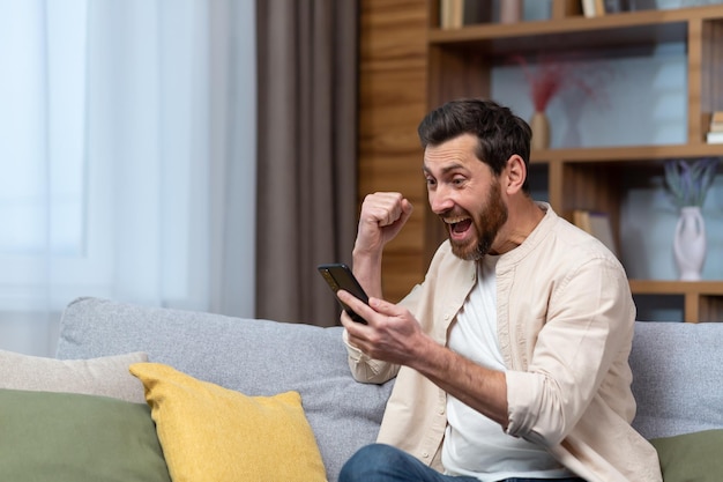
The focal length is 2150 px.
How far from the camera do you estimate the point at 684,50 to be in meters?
7.57

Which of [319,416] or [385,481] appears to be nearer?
[385,481]

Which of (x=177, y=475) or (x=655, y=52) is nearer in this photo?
(x=177, y=475)

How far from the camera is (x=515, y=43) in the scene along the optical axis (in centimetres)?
757

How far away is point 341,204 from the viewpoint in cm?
741

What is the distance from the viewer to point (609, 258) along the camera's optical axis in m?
3.75

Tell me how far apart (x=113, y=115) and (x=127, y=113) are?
0.12 meters

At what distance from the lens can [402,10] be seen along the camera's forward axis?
758 cm

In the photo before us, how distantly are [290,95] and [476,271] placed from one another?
9.15 ft

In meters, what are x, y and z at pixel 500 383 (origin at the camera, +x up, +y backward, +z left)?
(-0.23, -3.43, -0.22)

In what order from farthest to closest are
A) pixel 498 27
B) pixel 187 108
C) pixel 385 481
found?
1. pixel 498 27
2. pixel 187 108
3. pixel 385 481

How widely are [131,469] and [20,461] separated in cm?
27

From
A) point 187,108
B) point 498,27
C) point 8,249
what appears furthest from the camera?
point 498,27

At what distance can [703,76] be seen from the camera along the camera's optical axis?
7.03m

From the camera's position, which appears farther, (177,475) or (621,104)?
(621,104)

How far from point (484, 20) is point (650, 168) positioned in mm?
837

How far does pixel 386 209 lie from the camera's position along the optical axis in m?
4.40

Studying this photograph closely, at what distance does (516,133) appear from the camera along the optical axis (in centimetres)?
404

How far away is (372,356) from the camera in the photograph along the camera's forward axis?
3.49 m

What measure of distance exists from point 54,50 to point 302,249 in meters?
1.85

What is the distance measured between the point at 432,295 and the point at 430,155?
464 millimetres

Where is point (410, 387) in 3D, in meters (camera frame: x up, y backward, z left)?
(-0.29, -4.24, -0.10)

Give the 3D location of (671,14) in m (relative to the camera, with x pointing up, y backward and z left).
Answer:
(0.74, -6.96, -1.01)
